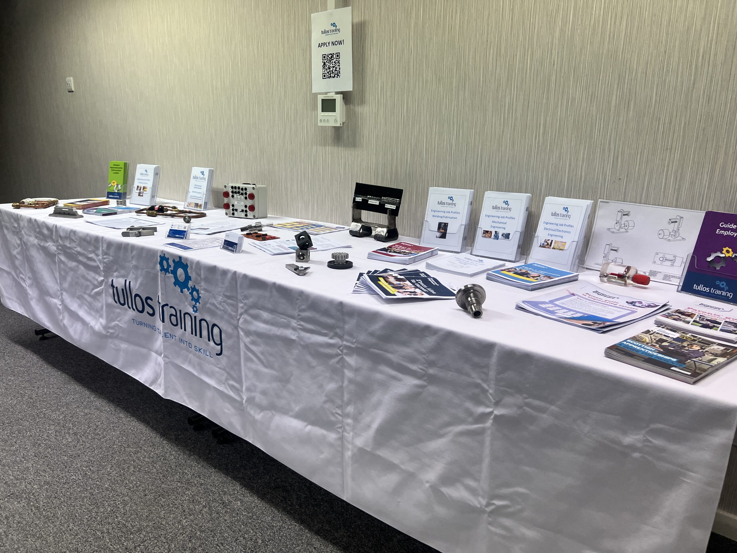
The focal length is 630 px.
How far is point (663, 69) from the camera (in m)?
1.582
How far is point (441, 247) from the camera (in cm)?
192.4
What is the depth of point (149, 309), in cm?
202.0
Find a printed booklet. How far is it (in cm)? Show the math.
Pixel: (592, 307)
Edge pixels: (516, 303), (665, 309)
Apparent size = sqrt((665 - 516)^2 + (309 - 303)^2) = 149 px
Physical size ≈ 33.6 cm
Depth = focal length * physical size / apparent size = 630 * 33.6 / 149 = 142.1 cm
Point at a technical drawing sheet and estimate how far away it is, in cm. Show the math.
Pixel: (643, 238)
Edge pixels: (592, 234), (695, 241)
Apparent size = sqrt((695 - 592)^2 + (241 - 234)^2) = 103 px
Physical size ≈ 26.7 cm
Depth = focal length * physical size / apparent size = 630 * 26.7 / 103 = 163.3 cm
